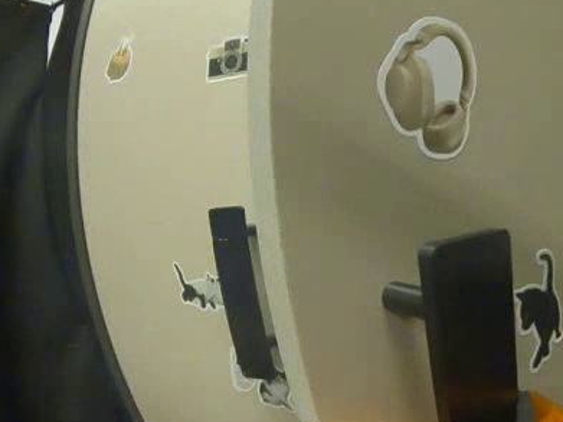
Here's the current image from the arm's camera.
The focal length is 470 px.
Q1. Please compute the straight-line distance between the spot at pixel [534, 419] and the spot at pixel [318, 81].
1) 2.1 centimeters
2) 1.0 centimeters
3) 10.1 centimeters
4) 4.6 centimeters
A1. 3

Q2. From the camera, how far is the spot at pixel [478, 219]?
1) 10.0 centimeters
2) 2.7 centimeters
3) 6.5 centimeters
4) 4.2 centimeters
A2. 1

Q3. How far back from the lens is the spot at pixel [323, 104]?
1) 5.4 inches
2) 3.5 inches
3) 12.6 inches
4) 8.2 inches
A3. 2

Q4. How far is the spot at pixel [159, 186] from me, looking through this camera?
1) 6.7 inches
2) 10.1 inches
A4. 1

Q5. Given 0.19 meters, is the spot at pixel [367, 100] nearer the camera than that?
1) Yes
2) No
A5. 1

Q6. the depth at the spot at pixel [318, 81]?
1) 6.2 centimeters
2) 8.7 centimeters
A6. 2

